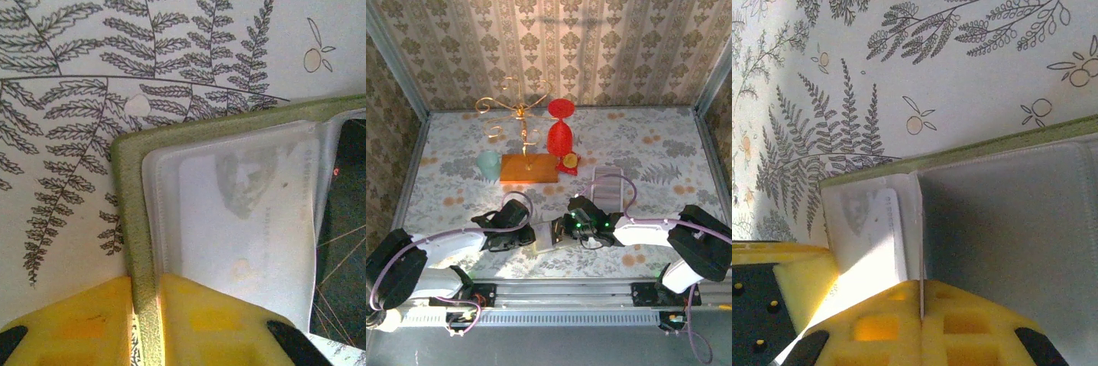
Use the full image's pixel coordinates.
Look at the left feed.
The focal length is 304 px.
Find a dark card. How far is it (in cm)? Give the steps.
Pixel: (354, 226)
Edge pixels: (348, 120), (348, 344)
Size in pixels = 344 - 120 = 224 px
Real size ~ 8.5 cm
Depth = focal length * real size / size in pixels = 304 * 8.5 / 224 = 11.5 cm
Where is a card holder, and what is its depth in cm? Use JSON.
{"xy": [136, 226], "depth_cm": 8.5}
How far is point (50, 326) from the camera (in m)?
0.065
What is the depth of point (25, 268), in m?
0.079
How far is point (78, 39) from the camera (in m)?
0.071
